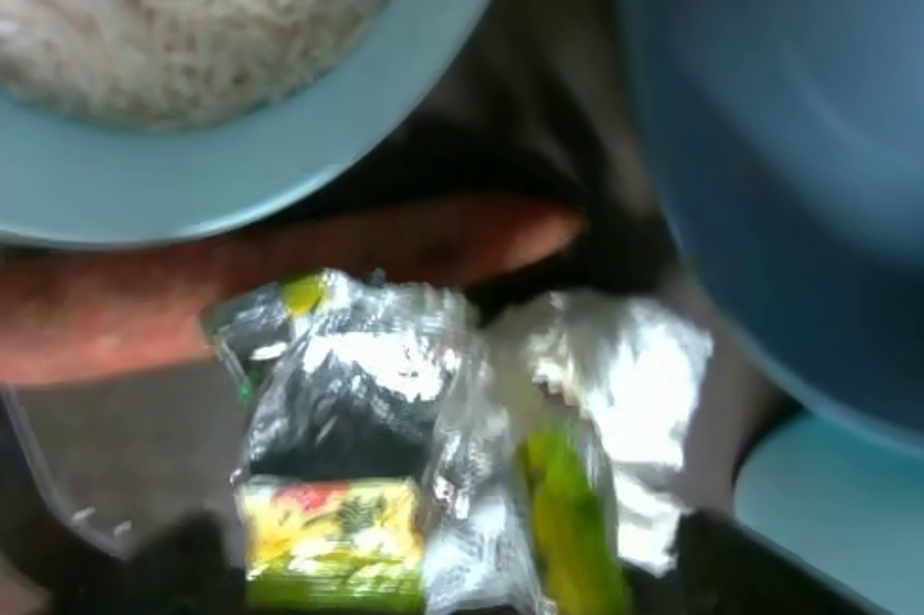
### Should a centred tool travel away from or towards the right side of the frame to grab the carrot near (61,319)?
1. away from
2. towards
1

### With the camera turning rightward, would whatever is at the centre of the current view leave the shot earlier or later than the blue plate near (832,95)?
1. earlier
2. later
1

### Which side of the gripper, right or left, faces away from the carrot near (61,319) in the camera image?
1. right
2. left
1

